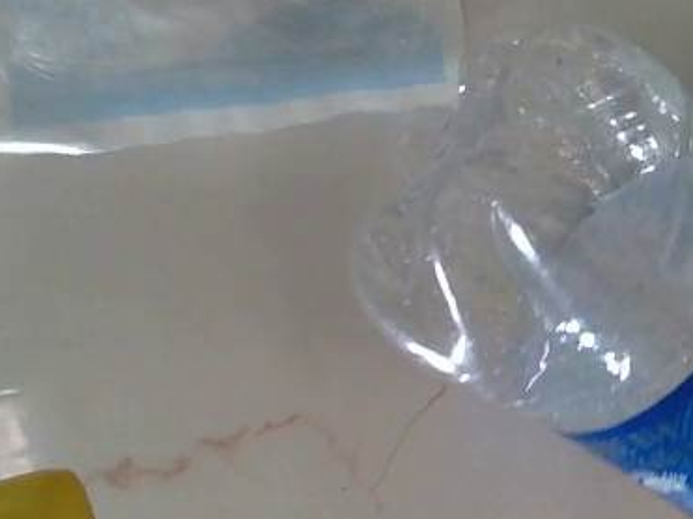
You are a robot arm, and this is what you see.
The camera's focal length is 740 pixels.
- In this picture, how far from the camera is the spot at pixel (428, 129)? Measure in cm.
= 15.3
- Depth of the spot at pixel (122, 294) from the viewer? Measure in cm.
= 16.0
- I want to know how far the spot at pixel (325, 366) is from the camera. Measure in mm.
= 164
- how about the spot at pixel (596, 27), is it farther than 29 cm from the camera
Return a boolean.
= False
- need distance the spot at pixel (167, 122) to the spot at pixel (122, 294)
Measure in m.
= 0.037
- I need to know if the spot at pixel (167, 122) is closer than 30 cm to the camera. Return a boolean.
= True
